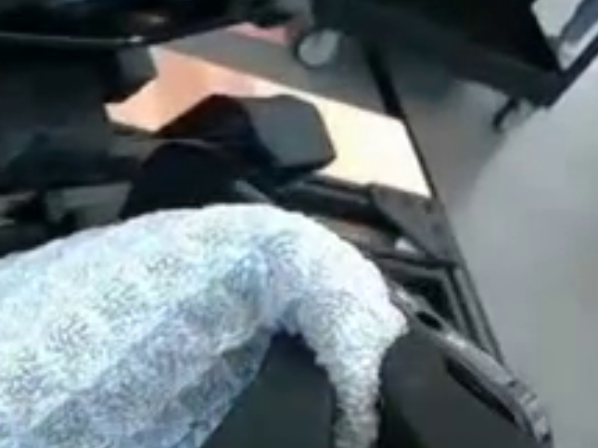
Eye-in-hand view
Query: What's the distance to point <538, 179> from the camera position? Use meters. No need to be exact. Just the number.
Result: 2.43
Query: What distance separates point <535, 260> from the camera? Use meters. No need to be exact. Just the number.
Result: 2.18
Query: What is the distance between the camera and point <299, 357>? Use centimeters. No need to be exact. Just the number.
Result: 10
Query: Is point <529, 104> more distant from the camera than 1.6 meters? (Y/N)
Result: Y
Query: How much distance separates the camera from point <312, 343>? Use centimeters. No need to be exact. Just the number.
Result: 10
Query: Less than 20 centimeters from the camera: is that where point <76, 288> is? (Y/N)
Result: Y
